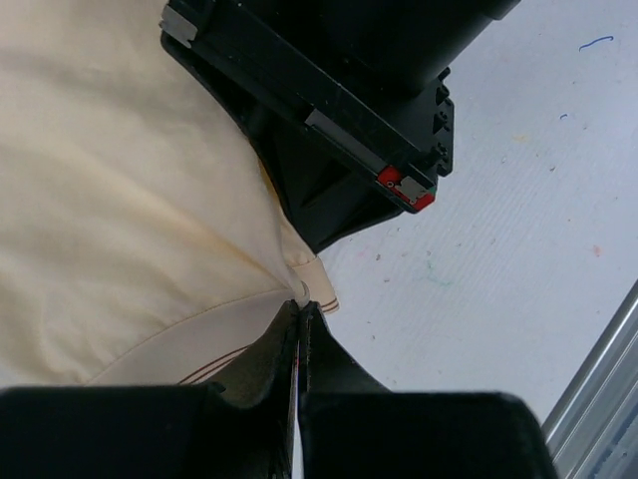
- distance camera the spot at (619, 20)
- About 9.0 in
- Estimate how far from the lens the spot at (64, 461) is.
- About 1.2 in
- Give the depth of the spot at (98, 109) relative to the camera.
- About 6.9 in
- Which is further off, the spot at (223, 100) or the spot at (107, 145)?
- The spot at (107, 145)
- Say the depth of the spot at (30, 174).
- About 6.9 in
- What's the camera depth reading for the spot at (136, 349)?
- About 7.5 in
